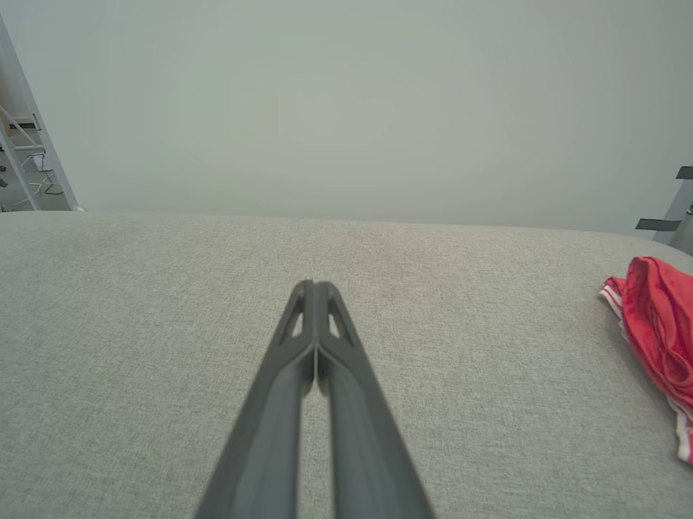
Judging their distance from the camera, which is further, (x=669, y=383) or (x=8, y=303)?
(x=8, y=303)

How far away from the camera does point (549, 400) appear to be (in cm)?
24.1

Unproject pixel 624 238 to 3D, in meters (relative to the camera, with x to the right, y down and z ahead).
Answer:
(0.328, -0.025, 0.456)

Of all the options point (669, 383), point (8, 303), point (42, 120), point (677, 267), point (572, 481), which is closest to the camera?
point (572, 481)

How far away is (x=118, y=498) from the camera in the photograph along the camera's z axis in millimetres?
176

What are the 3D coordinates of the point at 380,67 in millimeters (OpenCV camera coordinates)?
(50, -294, 547)

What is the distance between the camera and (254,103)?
59.4 centimetres

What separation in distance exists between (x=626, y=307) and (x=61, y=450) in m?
0.40

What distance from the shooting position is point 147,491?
0.590ft

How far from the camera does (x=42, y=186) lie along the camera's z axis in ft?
5.17

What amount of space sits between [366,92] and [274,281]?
0.39 metres

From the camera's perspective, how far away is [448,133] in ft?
1.94

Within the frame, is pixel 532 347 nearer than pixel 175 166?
Yes

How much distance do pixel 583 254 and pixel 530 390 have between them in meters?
0.23

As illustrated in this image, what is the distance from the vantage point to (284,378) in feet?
0.23

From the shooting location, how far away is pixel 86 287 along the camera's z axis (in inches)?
12.31

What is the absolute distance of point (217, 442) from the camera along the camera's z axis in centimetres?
20.3

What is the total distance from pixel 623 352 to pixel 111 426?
36.1cm

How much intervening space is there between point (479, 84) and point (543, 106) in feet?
0.33

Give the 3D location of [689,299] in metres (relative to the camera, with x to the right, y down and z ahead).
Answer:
(0.232, 0.027, 0.261)

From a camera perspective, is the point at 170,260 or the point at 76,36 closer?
the point at 170,260

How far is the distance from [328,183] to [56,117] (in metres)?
0.58

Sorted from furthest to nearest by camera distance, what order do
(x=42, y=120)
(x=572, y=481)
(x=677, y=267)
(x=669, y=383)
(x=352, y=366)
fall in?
(x=42, y=120) > (x=677, y=267) > (x=669, y=383) > (x=572, y=481) > (x=352, y=366)
